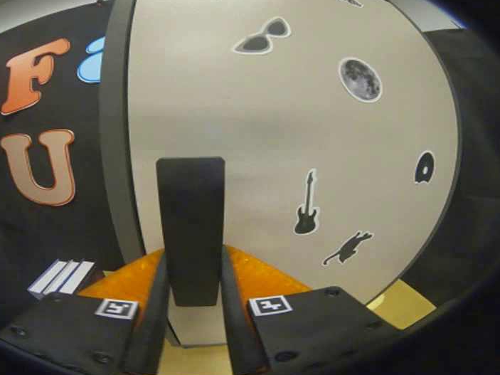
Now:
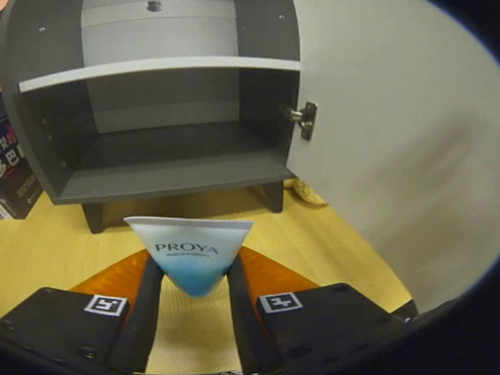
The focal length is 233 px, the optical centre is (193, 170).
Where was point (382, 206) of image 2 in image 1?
hidden
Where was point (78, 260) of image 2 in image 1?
hidden
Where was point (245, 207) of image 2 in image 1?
hidden
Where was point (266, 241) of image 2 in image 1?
hidden
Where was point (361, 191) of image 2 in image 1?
hidden
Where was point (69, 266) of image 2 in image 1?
hidden
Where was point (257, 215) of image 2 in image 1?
hidden
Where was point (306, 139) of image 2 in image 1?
hidden
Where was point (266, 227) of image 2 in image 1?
hidden
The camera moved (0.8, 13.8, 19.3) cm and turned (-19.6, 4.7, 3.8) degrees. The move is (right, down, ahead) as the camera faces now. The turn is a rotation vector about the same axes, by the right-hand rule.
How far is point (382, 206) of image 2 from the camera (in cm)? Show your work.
In image 1: hidden, so can't triangulate
Depth ≈ 17.2 cm
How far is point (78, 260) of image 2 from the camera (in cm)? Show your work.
In image 1: hidden, so can't triangulate
Depth ≈ 34.4 cm
